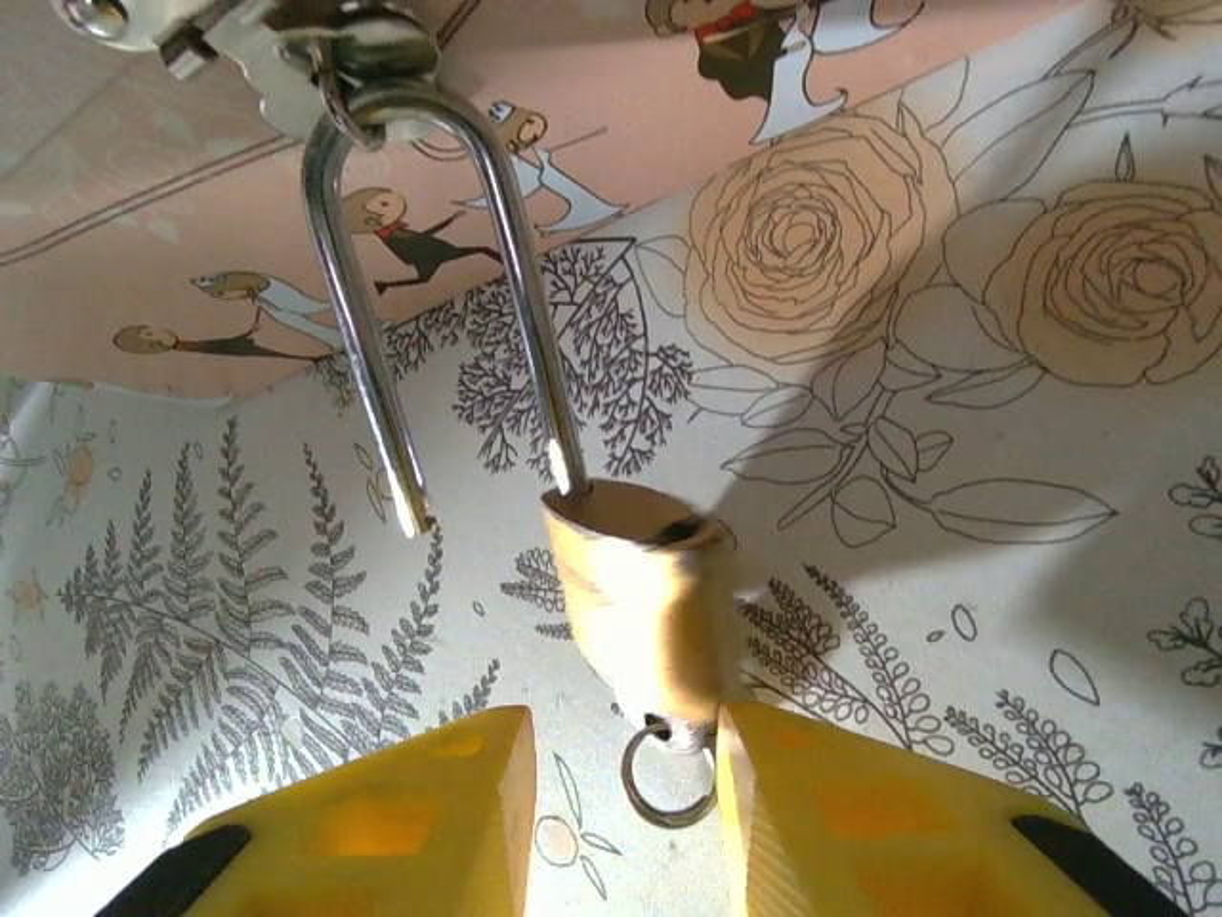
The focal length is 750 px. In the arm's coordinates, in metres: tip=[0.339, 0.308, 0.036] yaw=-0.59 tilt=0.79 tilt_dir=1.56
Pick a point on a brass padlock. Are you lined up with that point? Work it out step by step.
Brass padlock: at (640, 595)
Where the gripper would land, going straight down: (675, 722)
Offset right in the image ≈ 0.006 m (as if seen from straight overhead; perspective puts the point's pixel left of the landing spot)
Offset up in the image ≈ 0.018 m
Image right, in the arm's axes = (cos(yaw), sin(yaw)) = (cos(-0.59), sin(-0.59)) = (0.831, -0.556)
Image up, in the arm's axes = (-sin(yaw), cos(yaw)) = (0.556, 0.831)
Move = offset right × image right + offset up × image up = 0.006 × (0.831, -0.556) + 0.018 × (0.556, 0.831) = (0.015, 0.012) m
Goal = tip + move = (0.339, 0.308) + (0.015, 0.012) = (0.354, 0.320) m
Distance to move = √(0.015² + 0.012²) = 0.019 m
Lined up (within 0.02 m)? 0.019 < 0.02, so yes
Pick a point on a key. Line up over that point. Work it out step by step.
Key: at (667, 734)
Where the gripper would land, going straight down: (675, 722)
Offset right in the image ≈ -0.003 m
Offset up in the image ≈ -0.002 m
Image right, in the arm's axes = (cos(yaw), sin(yaw)) = (cos(-0.59), sin(-0.59)) = (0.831, -0.556)
Image up, in the arm's axes = (-sin(yaw), cos(yaw)) = (0.556, 0.831)
Move = offset right × image right + offset up × image up = -0.003 × (0.831, -0.556) + (-0.002) × (0.556, 0.831) = (-0.004, 0.000) m
Goal = tip + move = (0.339, 0.308) + (-0.004, 0.000) = (0.335, 0.308) m
Distance to move = √((-0.004)² + 0.000²) = 0.004 m
Lined up already (within 0.02 m)? 0.004 < 0.02, so yes
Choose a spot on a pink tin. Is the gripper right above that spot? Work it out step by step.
Pink tin: at (631, 115)
Where the gripper would land, going straight down: (675, 722)
Offset right in the image ≈ 0.003 m
Offset up in the image ≈ 0.086 m
Image right, in the arm's axes = (cos(yaw), sin(yaw)) = (cos(-0.59), sin(-0.59)) = (0.831, -0.556)
Image up, in the arm's axes = (-sin(yaw), cos(yaw)) = (0.556, 0.831)
Move = offset right × image right + offset up × image up = 0.003 × (0.831, -0.556) + 0.086 × (0.556, 0.831) = (0.050, 0.070) m
Goal = tip + move = (0.339, 0.308) + (0.050, 0.070) = (0.389, 0.378) m
Distance to move = √(0.050² + 0.070²) = 0.086 m
Lined up (within 0.02 m)? 0.086 ≥ 0.02, so no
